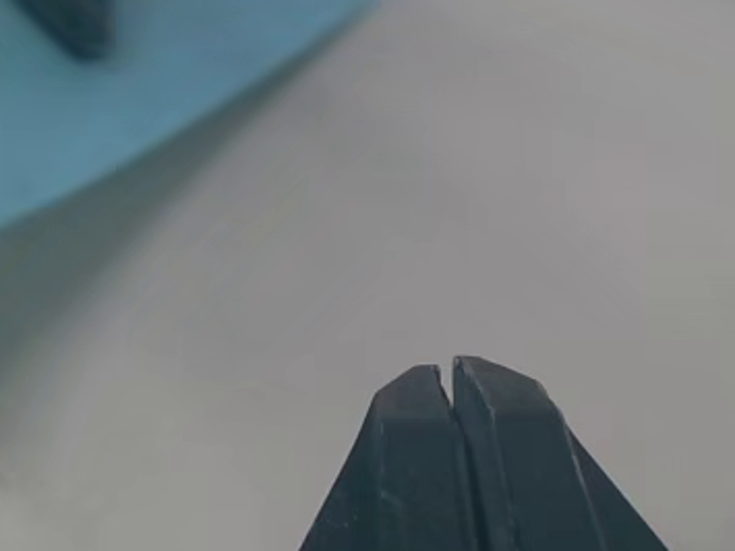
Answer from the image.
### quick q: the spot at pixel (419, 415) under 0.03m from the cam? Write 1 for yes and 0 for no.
0

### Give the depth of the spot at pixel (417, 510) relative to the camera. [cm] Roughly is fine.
Its depth is about 7cm.

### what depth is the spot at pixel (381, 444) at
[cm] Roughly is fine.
Roughly 7cm from the viewpoint.

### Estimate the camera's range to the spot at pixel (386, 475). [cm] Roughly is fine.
It's 7cm away.

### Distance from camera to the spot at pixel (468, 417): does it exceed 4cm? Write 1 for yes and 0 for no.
1

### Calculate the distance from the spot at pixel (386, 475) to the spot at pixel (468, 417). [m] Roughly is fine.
Close to 0.01m.

